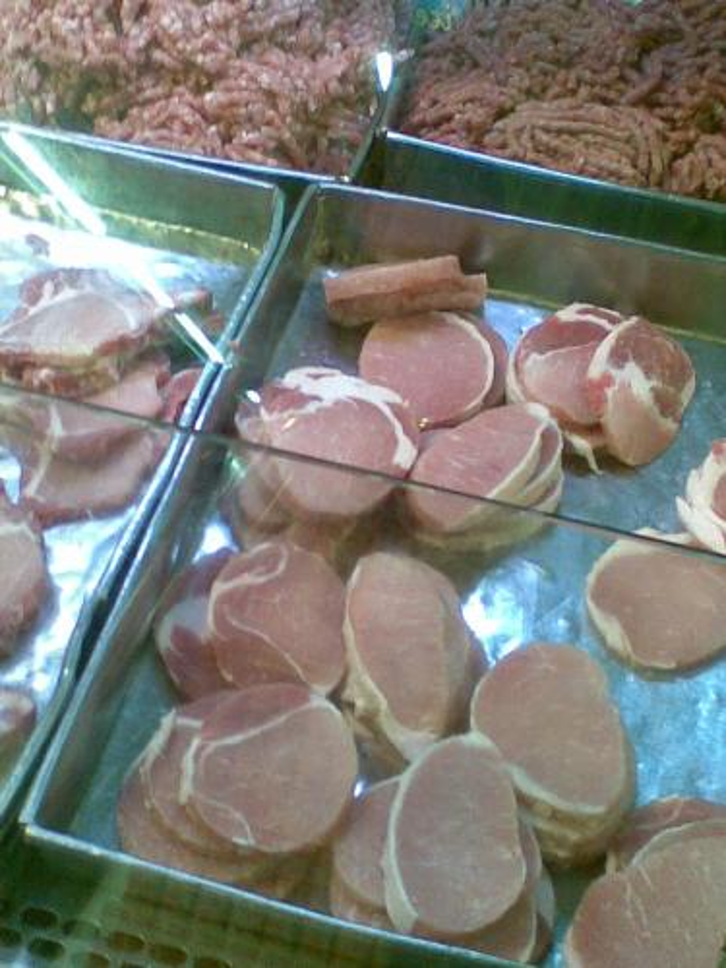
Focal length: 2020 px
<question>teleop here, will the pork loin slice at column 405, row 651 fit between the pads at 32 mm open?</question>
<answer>No.</answer>
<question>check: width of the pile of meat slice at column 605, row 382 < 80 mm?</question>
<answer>No.</answer>
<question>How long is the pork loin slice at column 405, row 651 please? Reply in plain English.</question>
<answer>At full length, the pork loin slice at column 405, row 651 measures close to 98 mm.</answer>
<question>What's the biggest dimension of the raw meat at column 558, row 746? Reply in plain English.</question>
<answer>The physical length of the raw meat at column 558, row 746 comes to roughly 104 mm.</answer>
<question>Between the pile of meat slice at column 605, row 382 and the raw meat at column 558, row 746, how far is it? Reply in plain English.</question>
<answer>Going straight from the raw meat at column 558, row 746 to the pile of meat slice at column 605, row 382 covers 325 mm.</answer>
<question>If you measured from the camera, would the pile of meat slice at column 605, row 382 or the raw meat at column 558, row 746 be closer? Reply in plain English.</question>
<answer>The pile of meat slice at column 605, row 382 and the raw meat at column 558, row 746 differ in depth, and the closer of them is the raw meat.</answer>
